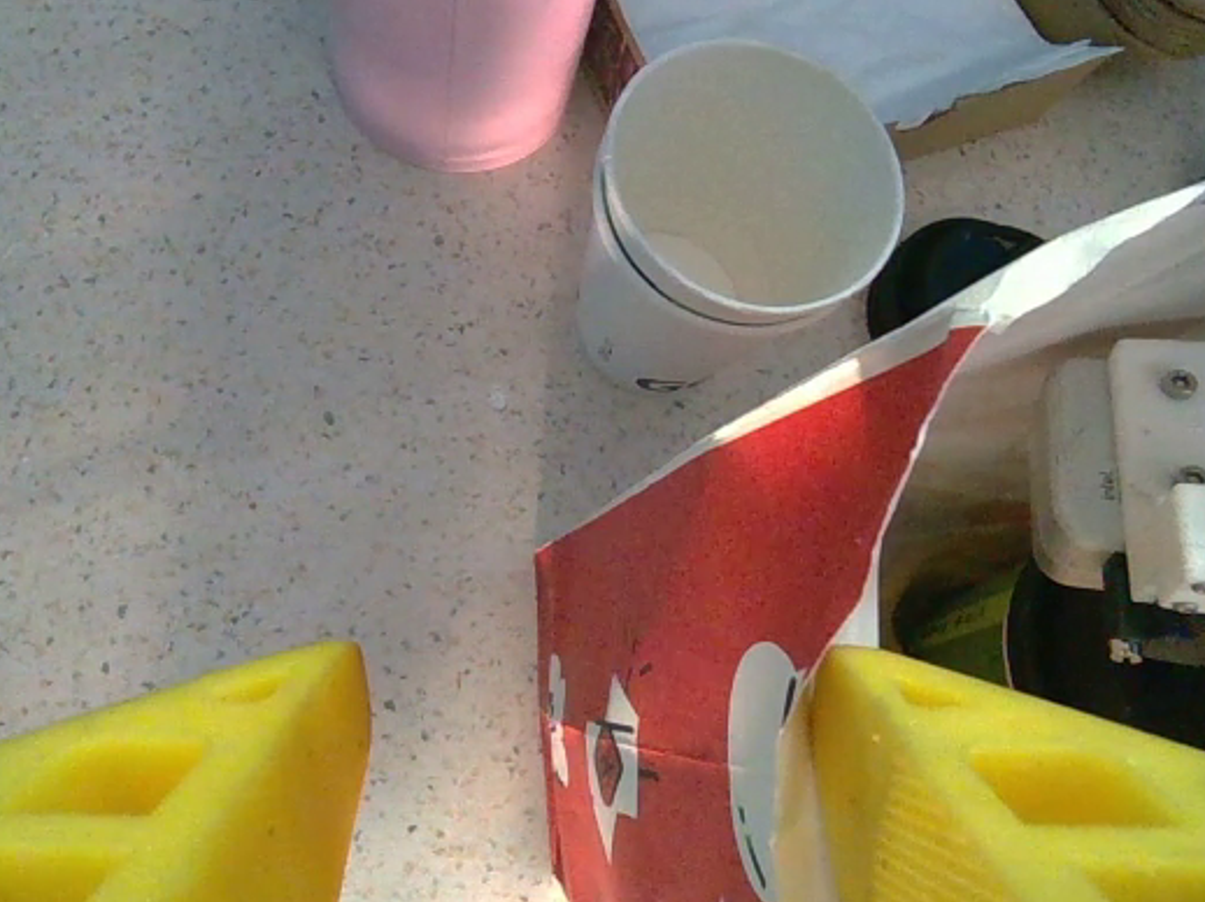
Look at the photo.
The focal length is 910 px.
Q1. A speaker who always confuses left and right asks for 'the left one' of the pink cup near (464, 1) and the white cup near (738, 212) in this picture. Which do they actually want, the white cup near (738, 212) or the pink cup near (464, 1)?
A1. the white cup

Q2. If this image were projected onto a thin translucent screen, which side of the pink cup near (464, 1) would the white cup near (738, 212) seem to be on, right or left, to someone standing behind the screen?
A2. left

